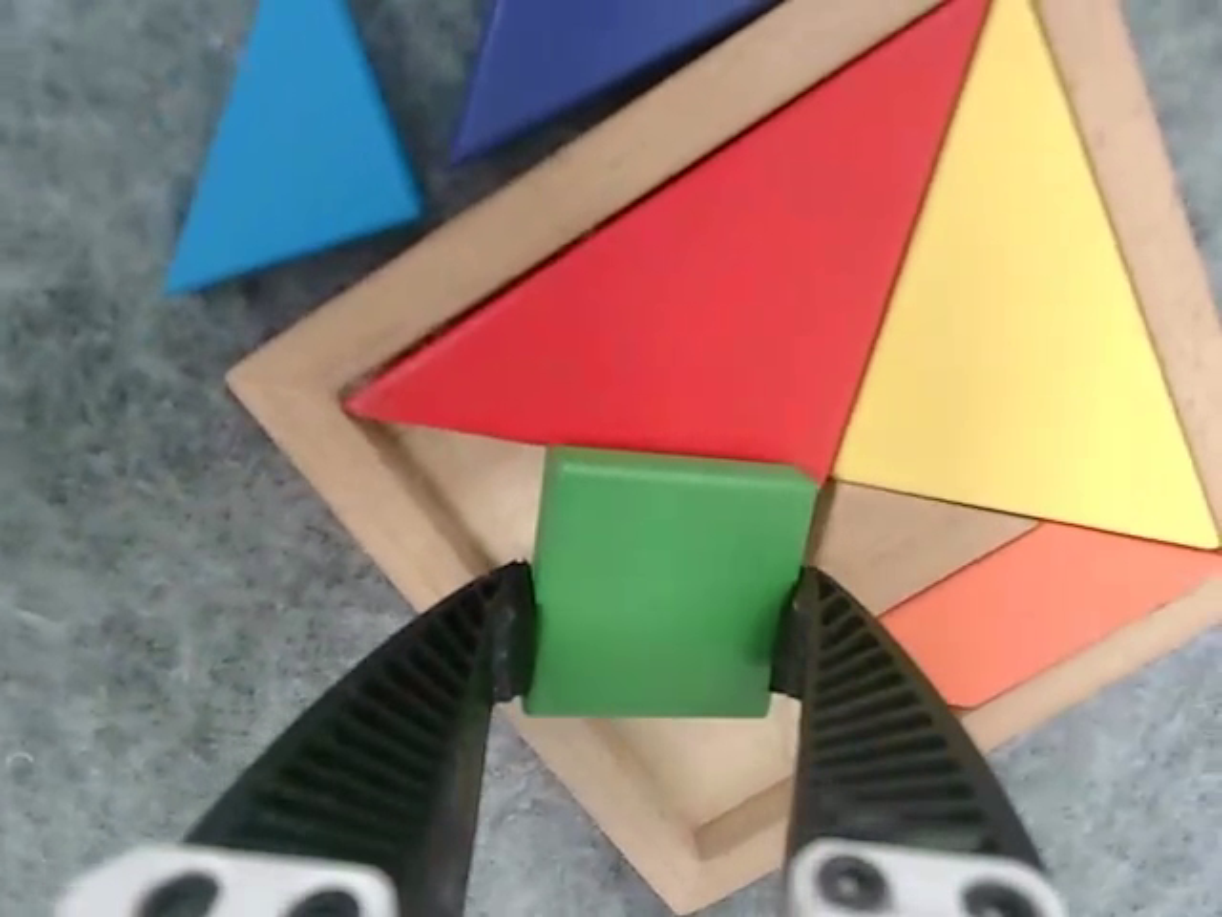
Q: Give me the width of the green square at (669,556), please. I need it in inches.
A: about 1.5 inches
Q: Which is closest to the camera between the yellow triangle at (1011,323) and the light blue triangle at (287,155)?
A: the light blue triangle
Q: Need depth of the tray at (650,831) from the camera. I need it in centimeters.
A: about 15.4 centimeters
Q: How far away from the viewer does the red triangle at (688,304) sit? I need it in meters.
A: about 0.120 meters
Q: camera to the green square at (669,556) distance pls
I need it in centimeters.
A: about 12.2 centimeters
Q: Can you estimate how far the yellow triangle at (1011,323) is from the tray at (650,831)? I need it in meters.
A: about 0.105 meters
